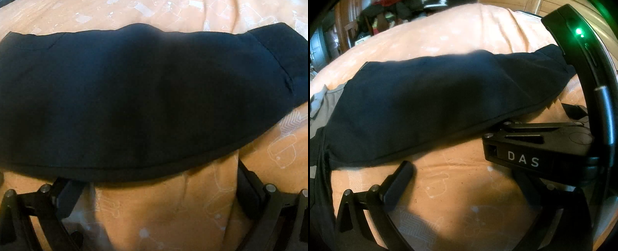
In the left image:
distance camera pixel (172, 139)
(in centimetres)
7.9cm.

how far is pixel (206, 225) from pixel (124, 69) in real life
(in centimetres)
11.0cm.

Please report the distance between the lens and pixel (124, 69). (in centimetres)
10.1cm.

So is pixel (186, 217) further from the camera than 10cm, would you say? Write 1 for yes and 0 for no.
0

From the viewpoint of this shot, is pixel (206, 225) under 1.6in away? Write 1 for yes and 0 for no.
0

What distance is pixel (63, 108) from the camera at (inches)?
3.5in.

